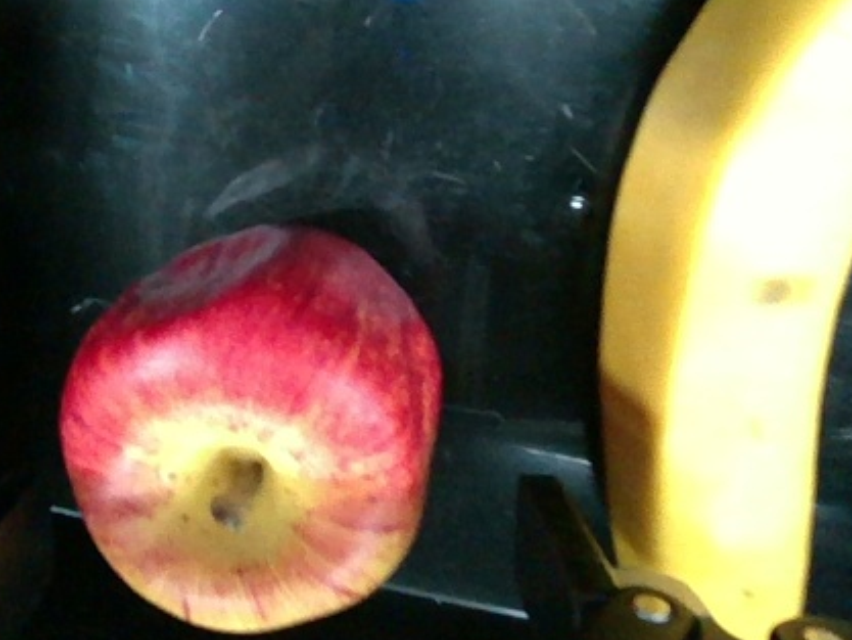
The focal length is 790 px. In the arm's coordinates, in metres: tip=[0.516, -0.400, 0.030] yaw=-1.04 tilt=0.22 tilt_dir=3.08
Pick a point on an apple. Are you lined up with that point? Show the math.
Apple: pixel (252, 407)
Spot straight below the gripper: (283, 517)
Offset right in the picture ≈ 0.003 m
Offset up in the picture ≈ 0.042 m
Picture right, in the arm's axes = (cos(yaw), sin(yaw)) = (cos(-1.04), sin(-1.04)) = (0.506, -0.862)
Picture up, in the arm's axes = (-sin(yaw), cos(yaw)) = (0.862, 0.506)
Move = offset right × picture right + offset up × picture up = 0.003 × (0.506, -0.862) + 0.042 × (0.862, 0.506) = (0.038, 0.019) m
New position = tip + move = (0.516, -0.400) + (0.038, 0.019) = (0.554, -0.381) m
Distance to move = √(0.038² + 0.019²) = 0.042 m
Lined up (within 0.02 m)? 0.042 ≥ 0.02, so no
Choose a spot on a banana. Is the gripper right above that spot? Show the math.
Banana: pixel (820, 60)
Spot straight below the gripper: (283, 517)
Offset right in the picture ≈ 0.090 m
Offset up in the picture ≈ 0.093 m
Picture right, in the arm's axes = (cos(yaw), sin(yaw)) = (cos(-1.04), sin(-1.04)) = (0.506, -0.862)
Picture up, in the arm's axes = (-sin(yaw), cos(yaw)) = (0.862, 0.506)
Move = offset right × picture right + offset up × picture up = 0.090 × (0.506, -0.862) + 0.093 × (0.862, 0.506) = (0.126, -0.031) m
New position = tip + move = (0.516, -0.400) + (0.126, -0.031) = (0.642, -0.431) m
Distance to move = √(0.126² + (-0.031)²) = 0.130 m
Lined up (within 0.02 m)? 0.130 ≥ 0.02, so no
